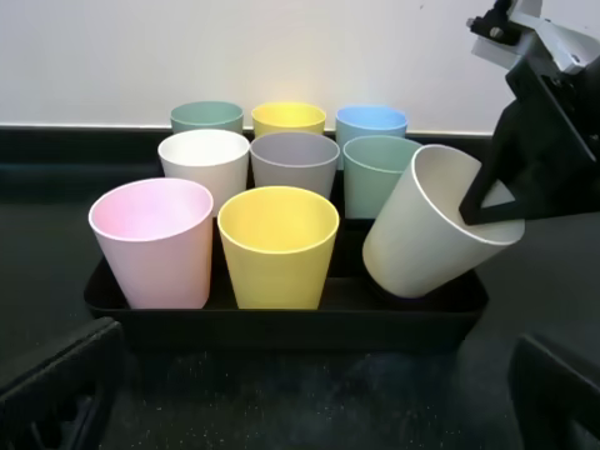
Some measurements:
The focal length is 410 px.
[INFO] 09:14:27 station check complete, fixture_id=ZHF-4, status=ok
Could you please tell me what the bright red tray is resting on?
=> The tray is black, on a dark surface.
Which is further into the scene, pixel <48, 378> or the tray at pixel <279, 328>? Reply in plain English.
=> The tray at pixel <279, 328> sits farther back.
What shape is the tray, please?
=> The tray is roughly rectangular with rounded corners.
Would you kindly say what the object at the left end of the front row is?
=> It is a pink cup.
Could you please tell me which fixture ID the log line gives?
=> ZHF-4
